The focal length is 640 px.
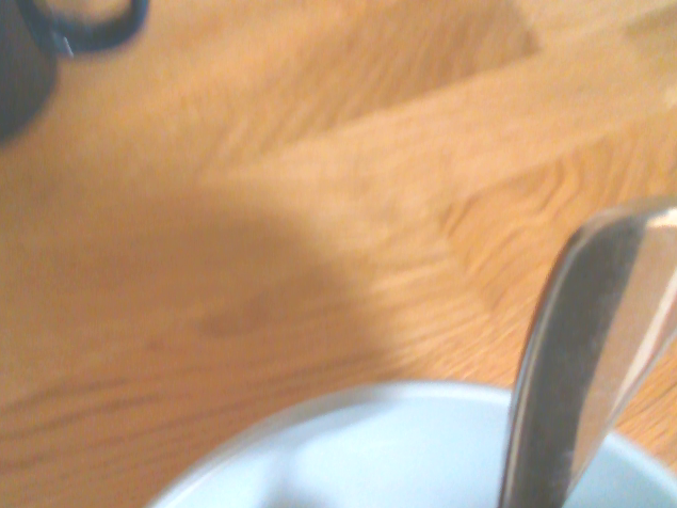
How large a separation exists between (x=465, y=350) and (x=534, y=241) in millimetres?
61

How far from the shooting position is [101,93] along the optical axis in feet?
0.840

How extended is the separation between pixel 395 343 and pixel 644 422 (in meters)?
0.109

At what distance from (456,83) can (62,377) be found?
207mm

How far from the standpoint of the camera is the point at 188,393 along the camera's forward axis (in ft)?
0.760

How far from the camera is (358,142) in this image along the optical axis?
278 mm

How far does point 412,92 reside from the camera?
0.960 feet

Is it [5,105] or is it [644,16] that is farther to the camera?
[644,16]

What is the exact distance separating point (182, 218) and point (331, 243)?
0.059 metres

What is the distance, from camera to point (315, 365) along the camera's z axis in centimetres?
24.5

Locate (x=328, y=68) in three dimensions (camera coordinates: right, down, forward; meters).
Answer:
(-0.004, -0.082, 0.286)

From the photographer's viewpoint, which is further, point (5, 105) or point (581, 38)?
point (581, 38)

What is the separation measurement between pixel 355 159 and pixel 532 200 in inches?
3.26

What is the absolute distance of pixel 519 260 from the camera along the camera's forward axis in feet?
0.916

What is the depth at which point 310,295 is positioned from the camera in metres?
0.253

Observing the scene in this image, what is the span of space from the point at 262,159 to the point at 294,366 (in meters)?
0.085

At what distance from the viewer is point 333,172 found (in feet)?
0.887

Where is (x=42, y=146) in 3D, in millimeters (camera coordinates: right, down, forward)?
(-111, -40, 244)

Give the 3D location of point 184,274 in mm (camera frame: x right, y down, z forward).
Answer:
(-58, 8, 243)

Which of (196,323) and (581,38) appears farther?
(581,38)

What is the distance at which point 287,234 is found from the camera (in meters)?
0.258
